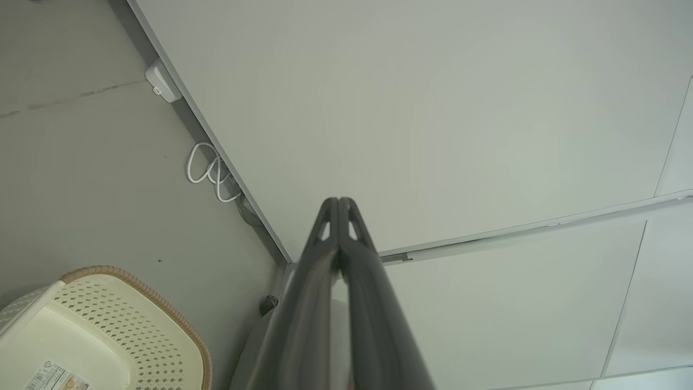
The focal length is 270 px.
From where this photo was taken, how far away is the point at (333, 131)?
I'd say 70 centimeters.
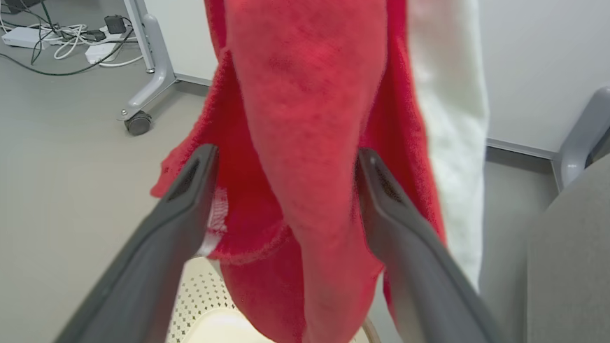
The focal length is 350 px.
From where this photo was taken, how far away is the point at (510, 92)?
I'd say 62 centimeters.
